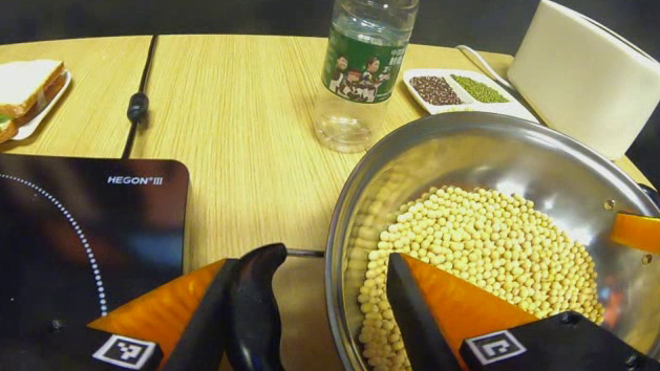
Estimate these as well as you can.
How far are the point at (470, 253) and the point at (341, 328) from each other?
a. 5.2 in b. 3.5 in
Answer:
a
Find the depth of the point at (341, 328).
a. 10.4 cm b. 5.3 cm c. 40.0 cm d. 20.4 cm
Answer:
a
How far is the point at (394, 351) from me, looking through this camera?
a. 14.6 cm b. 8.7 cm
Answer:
a
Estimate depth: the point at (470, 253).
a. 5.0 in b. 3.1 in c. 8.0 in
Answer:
c
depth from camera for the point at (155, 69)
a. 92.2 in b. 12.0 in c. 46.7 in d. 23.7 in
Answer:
b
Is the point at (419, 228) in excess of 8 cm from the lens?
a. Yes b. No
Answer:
a
